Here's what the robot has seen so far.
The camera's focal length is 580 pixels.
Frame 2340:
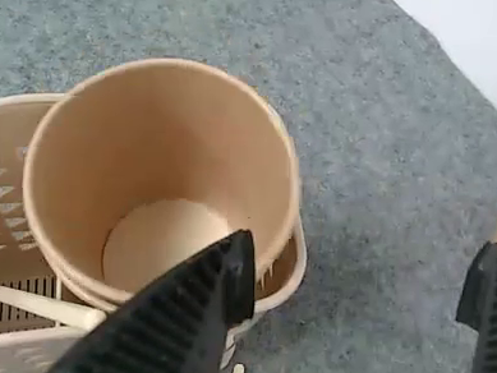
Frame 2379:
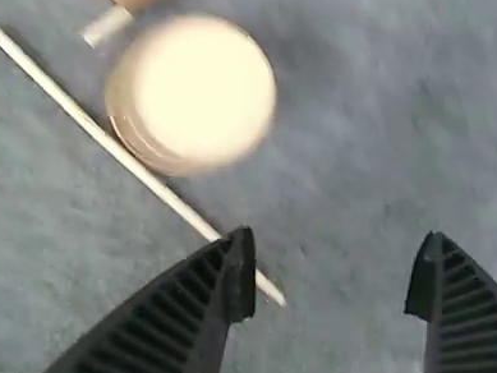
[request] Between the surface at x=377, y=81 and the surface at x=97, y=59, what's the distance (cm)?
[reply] around 14.4 centimeters
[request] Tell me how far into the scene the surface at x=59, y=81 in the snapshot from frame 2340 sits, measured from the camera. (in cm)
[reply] around 39.0 centimeters
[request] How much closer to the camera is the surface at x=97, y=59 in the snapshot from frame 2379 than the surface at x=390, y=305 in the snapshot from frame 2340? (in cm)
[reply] 7.2 centimeters
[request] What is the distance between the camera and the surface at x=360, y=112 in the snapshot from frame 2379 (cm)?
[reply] around 30.6 centimeters
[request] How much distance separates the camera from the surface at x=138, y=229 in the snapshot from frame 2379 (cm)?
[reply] around 29.0 centimeters
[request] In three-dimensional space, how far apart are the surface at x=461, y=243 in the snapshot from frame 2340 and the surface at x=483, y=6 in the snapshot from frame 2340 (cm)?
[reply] around 18.0 centimeters
